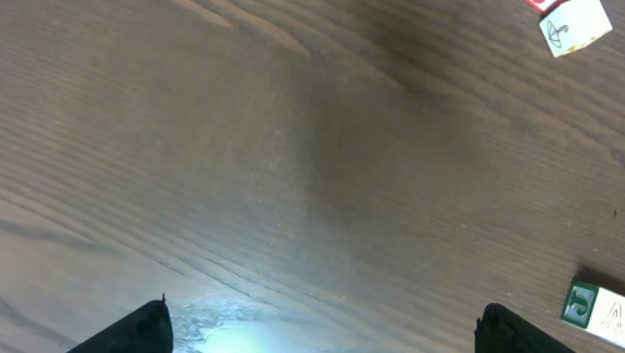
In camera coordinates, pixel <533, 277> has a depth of 28.8 cm.
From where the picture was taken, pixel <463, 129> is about 30.2 cm away.
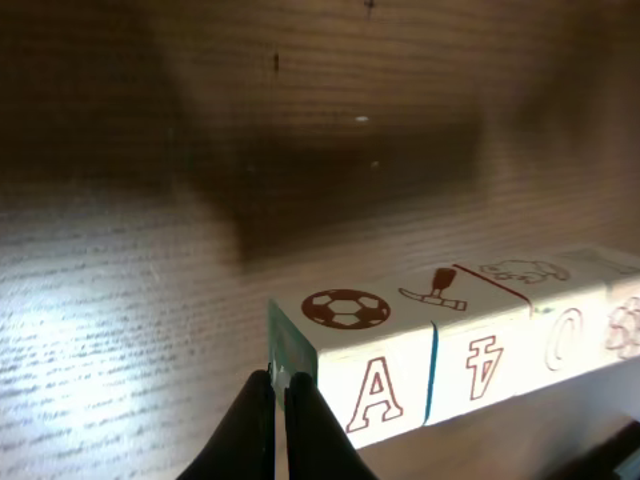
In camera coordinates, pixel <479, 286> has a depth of 12.4 cm.
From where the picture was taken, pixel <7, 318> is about 10.4 cm away.
